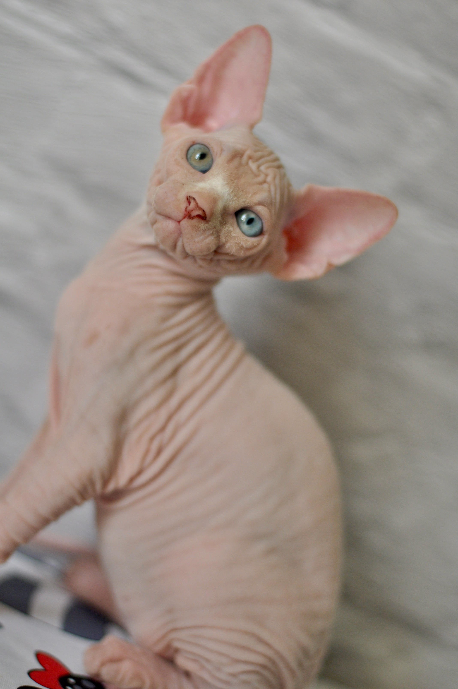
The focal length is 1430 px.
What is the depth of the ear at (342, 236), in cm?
59.8
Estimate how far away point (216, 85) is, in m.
0.591
